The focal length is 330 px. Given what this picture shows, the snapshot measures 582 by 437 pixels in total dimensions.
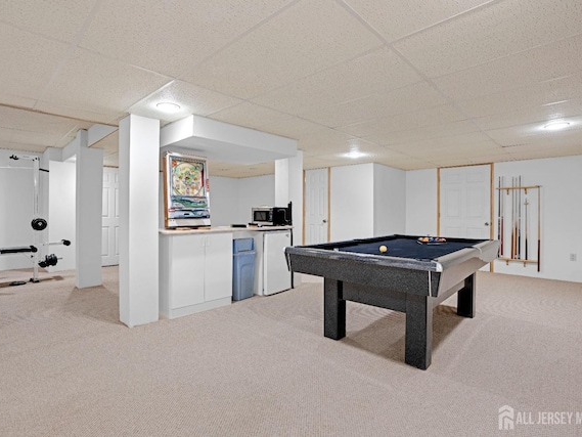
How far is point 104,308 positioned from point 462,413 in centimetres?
377

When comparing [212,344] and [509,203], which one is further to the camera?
[509,203]

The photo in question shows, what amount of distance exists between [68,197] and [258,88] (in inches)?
207

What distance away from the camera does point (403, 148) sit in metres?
5.28

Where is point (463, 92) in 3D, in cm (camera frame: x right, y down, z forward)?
(146, -107, 283)

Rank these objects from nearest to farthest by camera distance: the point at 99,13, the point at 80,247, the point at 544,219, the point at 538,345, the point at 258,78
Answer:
1. the point at 99,13
2. the point at 258,78
3. the point at 538,345
4. the point at 80,247
5. the point at 544,219

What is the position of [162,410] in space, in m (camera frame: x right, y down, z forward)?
(-0.76, 1.14, 1.90)

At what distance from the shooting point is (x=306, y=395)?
2.11 meters

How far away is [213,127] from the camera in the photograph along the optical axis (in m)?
3.62

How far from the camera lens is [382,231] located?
7.01 meters

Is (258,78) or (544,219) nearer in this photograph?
(258,78)

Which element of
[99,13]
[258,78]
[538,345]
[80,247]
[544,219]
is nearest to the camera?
[99,13]

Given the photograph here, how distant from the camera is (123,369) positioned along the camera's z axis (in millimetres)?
2379

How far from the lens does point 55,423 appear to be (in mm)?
1762

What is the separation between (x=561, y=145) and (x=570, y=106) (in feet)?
7.36

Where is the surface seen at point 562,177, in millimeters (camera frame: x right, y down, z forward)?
(4740, -718, 5899)

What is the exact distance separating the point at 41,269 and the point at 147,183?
4579mm

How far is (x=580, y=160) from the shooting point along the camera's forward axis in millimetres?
5745

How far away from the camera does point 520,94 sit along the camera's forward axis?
286 cm

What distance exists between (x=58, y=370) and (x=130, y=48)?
7.57 feet

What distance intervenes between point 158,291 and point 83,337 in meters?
0.79

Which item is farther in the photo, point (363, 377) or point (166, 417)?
point (363, 377)

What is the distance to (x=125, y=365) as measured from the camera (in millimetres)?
2445
